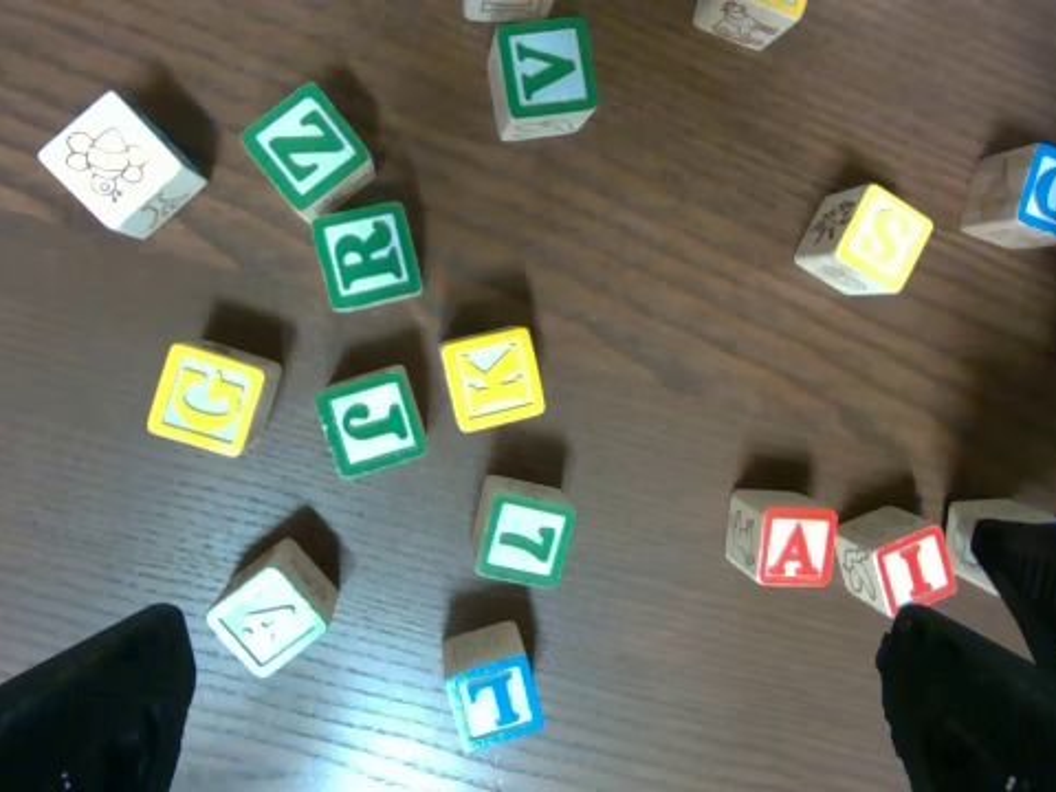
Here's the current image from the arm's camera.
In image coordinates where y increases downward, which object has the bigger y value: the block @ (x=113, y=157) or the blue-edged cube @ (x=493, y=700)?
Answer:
the blue-edged cube
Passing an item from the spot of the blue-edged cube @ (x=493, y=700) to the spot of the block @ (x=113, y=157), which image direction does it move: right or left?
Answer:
left
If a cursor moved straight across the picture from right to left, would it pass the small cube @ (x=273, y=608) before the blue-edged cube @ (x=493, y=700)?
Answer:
no
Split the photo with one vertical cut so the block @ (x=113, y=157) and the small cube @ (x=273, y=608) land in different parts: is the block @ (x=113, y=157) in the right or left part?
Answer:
left
